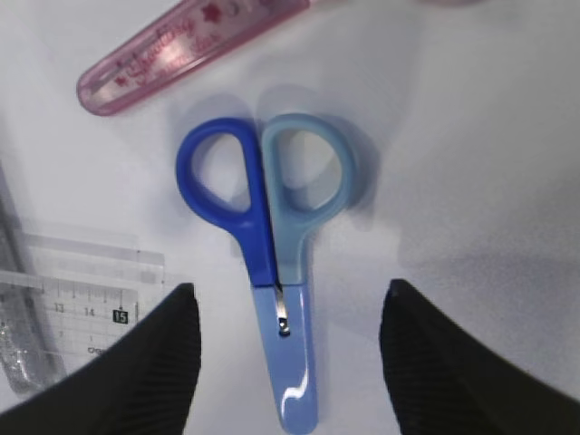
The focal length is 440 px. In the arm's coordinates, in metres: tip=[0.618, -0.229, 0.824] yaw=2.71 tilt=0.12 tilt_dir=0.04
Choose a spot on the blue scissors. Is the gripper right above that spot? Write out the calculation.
Blue scissors: pixel (273, 273)
Spot straight below the gripper: (292, 252)
Gap right in the picture: about -0.006 m
Gap up in the picture: about -0.008 m
Picture right, in the arm's axes = (cos(yaw), sin(yaw)) = (cos(2.71), sin(2.71)) = (-0.908, 0.418)
Picture up, in the arm's axes = (-sin(yaw), cos(yaw)) = (-0.418, -0.908)
Move = gap right * picture right + gap up * picture up = -0.006 * (-0.908, 0.418) + (-0.008) * (-0.418, -0.908) = (0.009, 0.005) m
Target = tip + move = (0.618, -0.229) + (0.009, 0.005) = (0.627, -0.224) m
Distance to move = sqrt(0.009^2 + 0.005^2) = 0.010 m
Lined up (within 0.02 m)? 0.010 < 0.02, so yes
